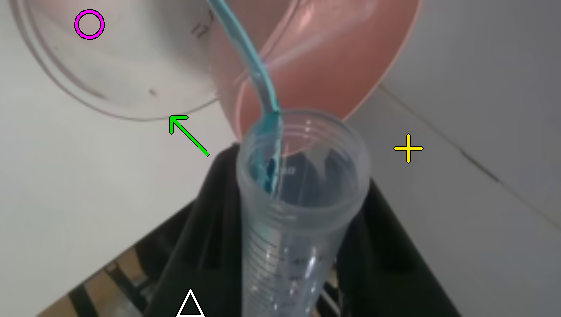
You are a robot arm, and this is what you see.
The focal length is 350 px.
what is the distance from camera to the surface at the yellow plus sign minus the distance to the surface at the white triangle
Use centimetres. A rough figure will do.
38 cm
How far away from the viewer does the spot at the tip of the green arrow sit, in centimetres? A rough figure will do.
27 cm
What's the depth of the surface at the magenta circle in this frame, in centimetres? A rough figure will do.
18 cm
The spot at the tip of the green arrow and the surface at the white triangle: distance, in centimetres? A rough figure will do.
22 cm
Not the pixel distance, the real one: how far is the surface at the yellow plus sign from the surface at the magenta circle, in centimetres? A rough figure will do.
38 cm
